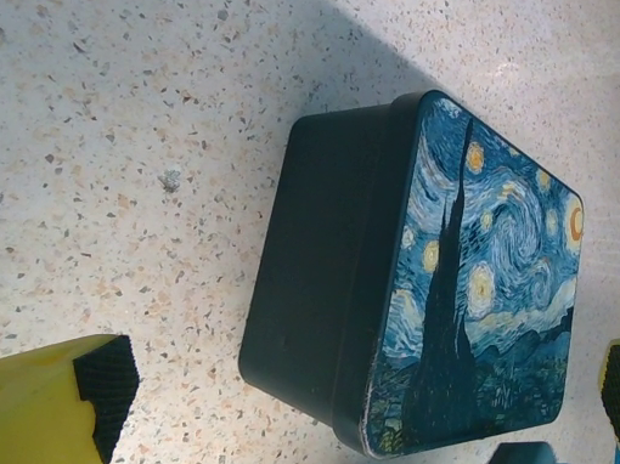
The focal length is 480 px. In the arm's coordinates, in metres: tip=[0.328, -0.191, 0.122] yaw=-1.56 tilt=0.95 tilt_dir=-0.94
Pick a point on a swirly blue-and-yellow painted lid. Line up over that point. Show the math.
Swirly blue-and-yellow painted lid: at (485, 279)
Going straight down, the gripper lands at: (131, 287)
Offset right in the image ≈ 0.114 m
Offset up in the image ≈ -0.001 m
Image right, in the arm's axes = (cos(yaw), sin(yaw)) = (cos(-1.56), sin(-1.56)) = (0.011, -1.000)
Image up, in the arm's axes = (-sin(yaw), cos(yaw)) = (1.000, 0.011)
Move = offset right · image right + offset up · image up = 0.114 · (0.011, -1.000) + (-0.001) · (1.000, 0.011) = (0.000, -0.114) m
Goal = tip + move = (0.328, -0.191) + (0.000, -0.114) = (0.328, -0.305) m
Length of the move = √(0.000² + (-0.114)²) = 0.114 m
Lined up before the move (within 0.02 m)? 0.114 ≥ 0.02, so no
